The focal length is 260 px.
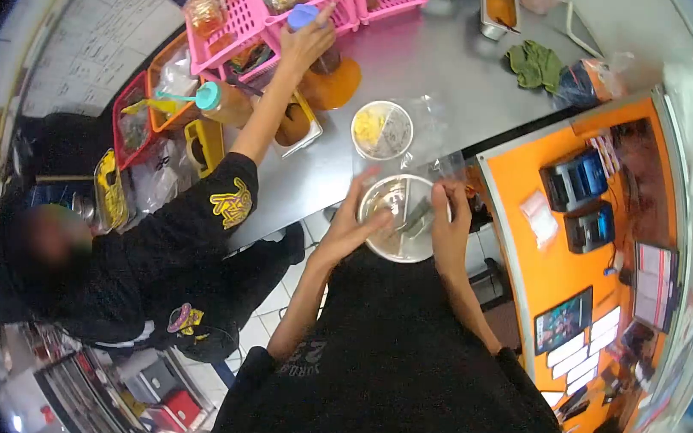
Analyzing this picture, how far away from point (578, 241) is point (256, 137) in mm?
797

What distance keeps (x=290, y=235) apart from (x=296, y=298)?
117.8cm

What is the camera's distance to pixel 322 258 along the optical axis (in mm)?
368

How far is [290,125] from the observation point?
1.956 ft

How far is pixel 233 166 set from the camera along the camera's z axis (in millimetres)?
398

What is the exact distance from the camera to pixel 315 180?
0.633 meters

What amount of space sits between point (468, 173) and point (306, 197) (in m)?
0.444

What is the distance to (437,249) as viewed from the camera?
330mm

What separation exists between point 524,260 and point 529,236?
65 mm

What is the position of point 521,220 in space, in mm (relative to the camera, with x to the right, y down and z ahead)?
(434, 10, 550)

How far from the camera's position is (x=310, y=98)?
0.614m

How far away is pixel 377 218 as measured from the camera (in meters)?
0.355

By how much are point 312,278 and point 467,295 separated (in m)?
0.224

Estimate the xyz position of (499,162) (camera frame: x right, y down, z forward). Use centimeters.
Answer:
(37.0, -13.2, 55.3)

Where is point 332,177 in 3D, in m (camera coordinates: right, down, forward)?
(-0.035, -0.095, 0.630)

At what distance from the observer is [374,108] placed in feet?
1.720

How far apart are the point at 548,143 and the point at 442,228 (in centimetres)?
49.3

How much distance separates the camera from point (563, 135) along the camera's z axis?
0.508m
